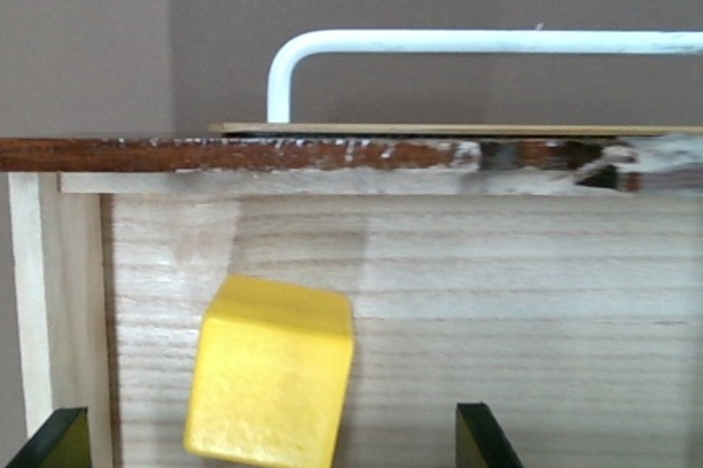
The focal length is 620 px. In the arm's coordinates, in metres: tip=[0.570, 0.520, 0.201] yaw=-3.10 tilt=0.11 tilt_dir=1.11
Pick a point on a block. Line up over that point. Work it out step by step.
Block: pixel (271, 373)
Going straight down, the gripper lands at: (285, 353)
Offset right in the image ≈ -0.004 m
Offset up in the image ≈ -0.007 m
Image right, in the arm's axes = (cos(yaw), sin(yaw)) = (cos(-3.10), sin(-3.10)) = (-0.999, -0.042)
Image up, in the arm's axes = (-sin(yaw), cos(yaw)) = (0.042, -0.999)
Move = offset right × image right + offset up × image up = -0.004 × (-0.999, -0.042) + (-0.007) × (0.042, -0.999) = (0.004, 0.007) m
Target = tip + move = (0.570, 0.520) + (0.004, 0.007) = (0.574, 0.527) m
Distance to move = √(0.004² + 0.007²) = 0.008 m
Lined up to begin with (within 0.02 m)? 0.008 < 0.02, so yes
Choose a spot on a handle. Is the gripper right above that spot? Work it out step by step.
Handle: pixel (520, 44)
Going straight down, the gripper lands at: (285, 353)
Offset right in the image ≈ 0.075 m
Offset up in the image ≈ 0.096 m
Image right, in the arm's axes = (cos(yaw), sin(yaw)) = (cos(-3.10), sin(-3.10)) = (-0.999, -0.042)
Image up, in the arm's axes = (-sin(yaw), cos(yaw)) = (0.042, -0.999)
Move = offset right × image right + offset up × image up = 0.075 × (-0.999, -0.042) + 0.096 × (0.042, -0.999) = (-0.071, -0.099) m
Target = tip + move = (0.570, 0.520) + (-0.071, -0.099) = (0.499, 0.421) m
Distance to move = √((-0.071)² + (-0.099)²) = 0.122 m
Lined up (within 0.02 m)? 0.122 ≥ 0.02, so no
